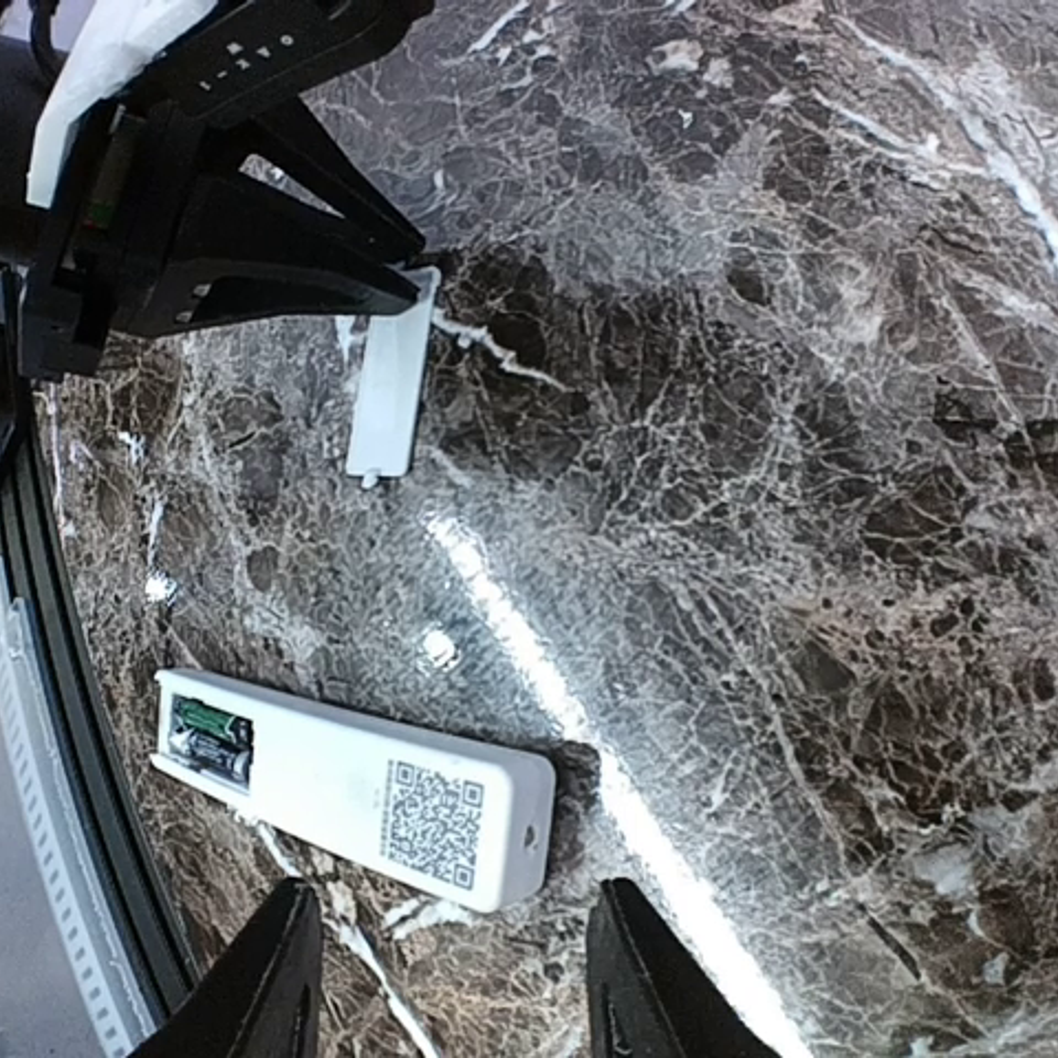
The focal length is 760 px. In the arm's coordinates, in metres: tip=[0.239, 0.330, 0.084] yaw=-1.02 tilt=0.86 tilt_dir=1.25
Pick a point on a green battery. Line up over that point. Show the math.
Green battery: at (199, 717)
Spot straight below the gripper: (664, 817)
Offset right in the picture ≈ -0.145 m
Offset up in the picture ≈ 0.016 m
Picture right, in the arm's axes = (cos(yaw), sin(yaw)) = (cos(-1.02), sin(-1.02)) = (0.523, -0.852)
Picture up, in the arm's axes = (-sin(yaw), cos(yaw)) = (0.852, 0.523)
Move = offset right × picture right + offset up × picture up = -0.145 × (0.523, -0.852) + 0.016 × (0.852, 0.523) = (-0.062, 0.132) m
Target = tip + move = (0.239, 0.330) + (-0.062, 0.132) = (0.177, 0.462) m
Length of the move = √((-0.062)² + 0.132²) = 0.146 m
Lined up already (within 0.02 m)? 0.146 ≥ 0.02, so no
